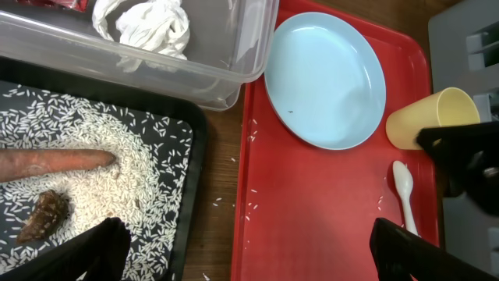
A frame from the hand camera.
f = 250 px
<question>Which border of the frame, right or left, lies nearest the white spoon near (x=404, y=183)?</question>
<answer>right</answer>
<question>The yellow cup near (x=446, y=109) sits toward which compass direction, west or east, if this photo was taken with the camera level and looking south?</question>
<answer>west</answer>
